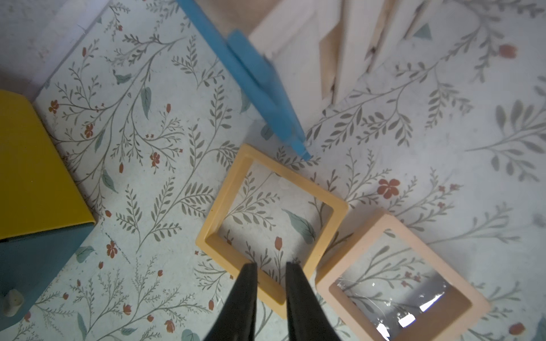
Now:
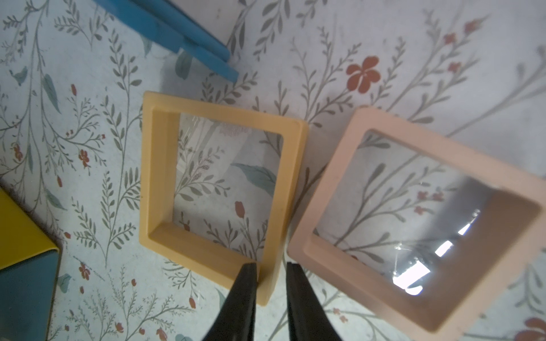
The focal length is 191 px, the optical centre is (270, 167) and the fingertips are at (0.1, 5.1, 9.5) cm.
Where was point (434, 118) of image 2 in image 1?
[425, 229]
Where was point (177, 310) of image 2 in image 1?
[194, 308]
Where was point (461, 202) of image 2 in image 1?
[430, 286]
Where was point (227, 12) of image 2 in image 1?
[312, 114]
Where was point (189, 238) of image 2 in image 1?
[232, 251]
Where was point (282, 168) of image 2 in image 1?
[326, 230]
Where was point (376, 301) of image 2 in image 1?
[366, 336]
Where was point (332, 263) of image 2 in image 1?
[342, 303]
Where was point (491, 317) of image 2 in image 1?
out of view
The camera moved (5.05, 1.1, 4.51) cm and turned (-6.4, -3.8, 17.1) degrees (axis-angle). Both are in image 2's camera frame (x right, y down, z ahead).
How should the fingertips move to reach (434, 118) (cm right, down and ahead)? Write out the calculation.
Same point in image 1: (425, 229)
Lens distortion: small, but non-square pixels can throw off triangulation
Estimated depth ≈ 7.9 cm
Right of the camera = (x - centre x) × depth / focal length = (434 - 270) × 7.9 / 191 = 6.8 cm
Down from the camera = (y - centre y) × depth / focal length = (118 - 167) × 7.9 / 191 = -2.0 cm
From the fingertips = (right, down, depth) - fingertips = (6.8, -2.0, 7.9) - (0.1, 5.1, 9.5) = (6.7, -7.1, -1.6) cm
Between the fingers? no
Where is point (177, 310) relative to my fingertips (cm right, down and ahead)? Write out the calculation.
Same point in image 1: (194, 308)
Lens distortion: small
Corrected for the turn = (194, 308) rotated by (6.4, 3.8, -17.1) degrees = (251, 288)
Disparity in x = 251 - 177 = 74 px
Pixels from centre = 251 - 270 = -19 px
Depth = (focal length × move right - pixels from centre × move ahead) / disparity = (191 × 5.05 - (-19) × 4.51) / 74 = (964.55 - (-85.69)) / 74 = 1050.24 / 74 = 14.2 cm
Right of the camera ≈ -7.0 cm
Down from the camera ≈ 10.0 cm
From the fingertips = (right, down, depth) - fingertips = (-7.0, 10.0, 14.2) - (0.1, 5.1, 9.5) = (-7.1, 4.9, 4.7) cm
Between the fingers? no
